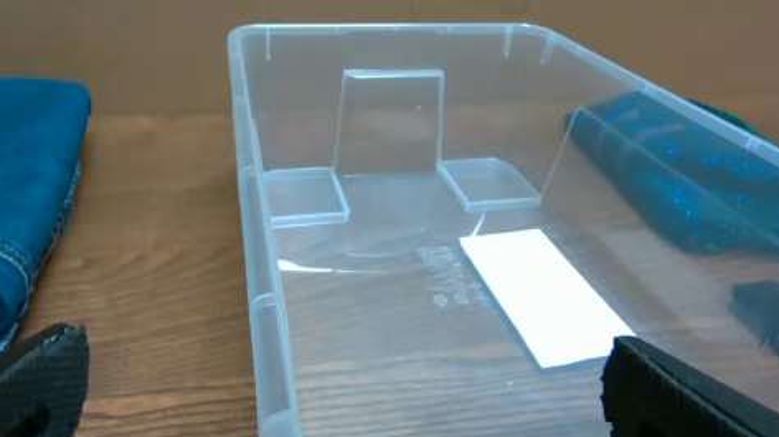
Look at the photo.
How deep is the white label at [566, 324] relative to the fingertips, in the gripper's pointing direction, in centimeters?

19.1 centimeters from the fingertips.

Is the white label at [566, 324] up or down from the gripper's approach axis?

It's down in the gripper's frame.

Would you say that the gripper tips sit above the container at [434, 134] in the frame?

No.

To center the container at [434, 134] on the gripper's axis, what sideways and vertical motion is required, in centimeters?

It's 8.2 centimeters right and 11.6 centimeters down.

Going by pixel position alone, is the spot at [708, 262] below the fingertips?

No.

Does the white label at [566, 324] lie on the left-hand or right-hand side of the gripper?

Right, I think.

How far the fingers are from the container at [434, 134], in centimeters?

That's about 40.5 centimeters.

